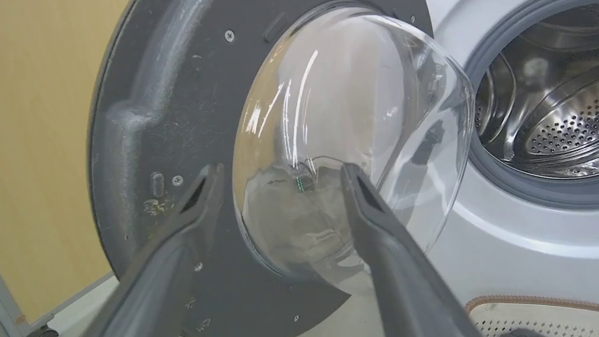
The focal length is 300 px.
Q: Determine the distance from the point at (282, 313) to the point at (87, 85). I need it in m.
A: 0.641 meters
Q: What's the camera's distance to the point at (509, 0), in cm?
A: Somewhere near 41.5 centimeters.
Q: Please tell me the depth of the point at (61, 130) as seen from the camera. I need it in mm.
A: 600 millimeters or so.
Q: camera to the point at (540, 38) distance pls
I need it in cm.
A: Looks like 68.6 centimeters.
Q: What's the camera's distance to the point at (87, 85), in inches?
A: I'd say 24.6 inches.
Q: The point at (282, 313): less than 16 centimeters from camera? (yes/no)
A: no
